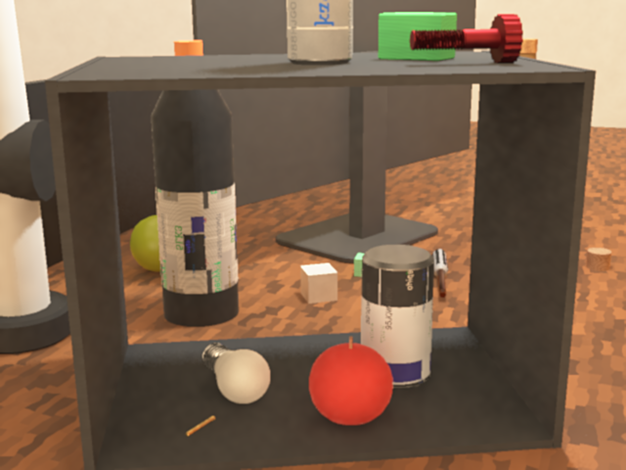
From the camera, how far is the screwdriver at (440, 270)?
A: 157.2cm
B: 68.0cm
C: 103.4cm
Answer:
C
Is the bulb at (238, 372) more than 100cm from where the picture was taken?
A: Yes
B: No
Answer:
B
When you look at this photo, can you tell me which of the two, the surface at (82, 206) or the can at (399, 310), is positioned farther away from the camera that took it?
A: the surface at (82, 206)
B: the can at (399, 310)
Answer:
B
